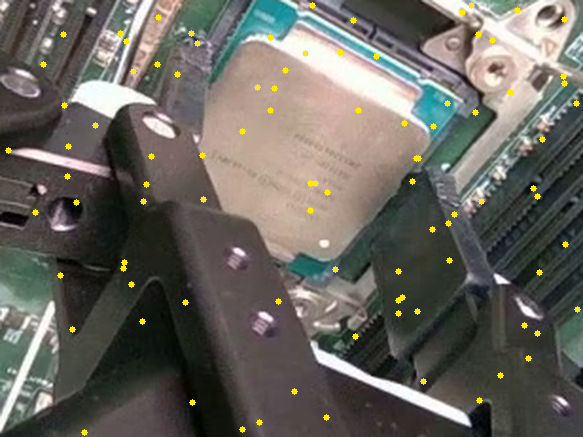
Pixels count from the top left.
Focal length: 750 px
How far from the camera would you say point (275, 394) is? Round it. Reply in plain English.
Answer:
Point (275, 394) lies at roughly 7 centimetres from the camera.
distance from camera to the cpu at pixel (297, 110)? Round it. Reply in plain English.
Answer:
The estimated depth of the cpu at pixel (297, 110) from the camera is 14 centimetres.
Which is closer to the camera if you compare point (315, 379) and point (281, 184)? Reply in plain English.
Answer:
Between point (315, 379) and point (281, 184), the one that comes first in depth is point (315, 379).
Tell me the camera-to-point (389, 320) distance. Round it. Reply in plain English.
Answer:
The z-distance from the camera to point (389, 320) is 14 centimetres.
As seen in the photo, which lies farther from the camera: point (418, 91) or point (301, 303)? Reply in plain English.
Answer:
Checking point (418, 91) against point (301, 303), the farther from the camera turns out to be point (301, 303).
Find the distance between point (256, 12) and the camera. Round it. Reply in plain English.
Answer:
From the viewpoint of this photo, point (256, 12) is 13 centimetres away.
